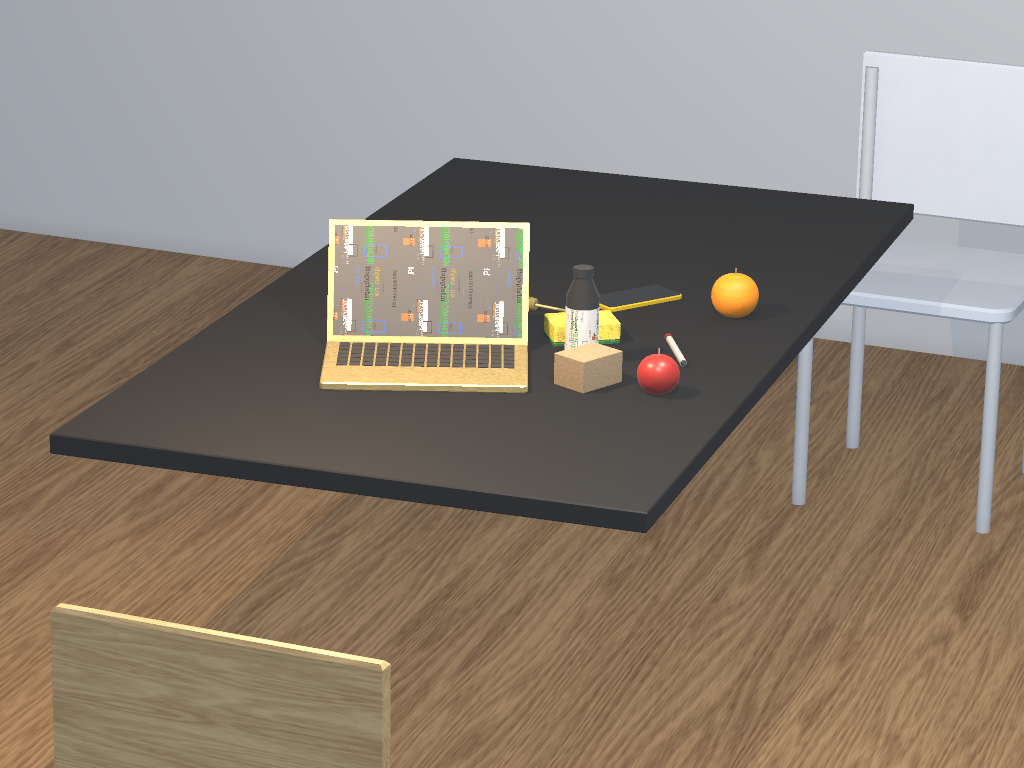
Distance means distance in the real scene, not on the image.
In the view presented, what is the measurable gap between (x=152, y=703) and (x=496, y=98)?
4.214 meters

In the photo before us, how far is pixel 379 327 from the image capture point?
498.8 centimetres

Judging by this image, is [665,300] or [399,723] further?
[399,723]

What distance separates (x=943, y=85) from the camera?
21.936ft

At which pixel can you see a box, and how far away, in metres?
(588, 367), 4.801 metres

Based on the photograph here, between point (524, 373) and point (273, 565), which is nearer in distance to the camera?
point (524, 373)

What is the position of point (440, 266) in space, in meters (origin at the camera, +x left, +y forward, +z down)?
(0.108, 4.994, -0.178)

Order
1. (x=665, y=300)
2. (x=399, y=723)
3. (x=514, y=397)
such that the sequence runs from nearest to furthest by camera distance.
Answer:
1. (x=514, y=397)
2. (x=665, y=300)
3. (x=399, y=723)

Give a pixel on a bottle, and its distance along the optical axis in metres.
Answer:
(582,309), 4.898 metres

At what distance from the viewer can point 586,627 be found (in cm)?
600.7

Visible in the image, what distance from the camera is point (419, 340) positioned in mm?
4987

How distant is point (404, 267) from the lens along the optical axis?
4994 mm

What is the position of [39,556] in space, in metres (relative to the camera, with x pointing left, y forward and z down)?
(0.900, 6.294, 0.329)

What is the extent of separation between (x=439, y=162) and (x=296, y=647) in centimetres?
433.5

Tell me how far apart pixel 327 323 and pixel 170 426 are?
1.424 ft

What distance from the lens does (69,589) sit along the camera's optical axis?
613.7 cm

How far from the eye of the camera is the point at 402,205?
5.786 meters

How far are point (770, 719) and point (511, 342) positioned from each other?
100.5 cm

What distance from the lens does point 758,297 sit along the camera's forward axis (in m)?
5.173
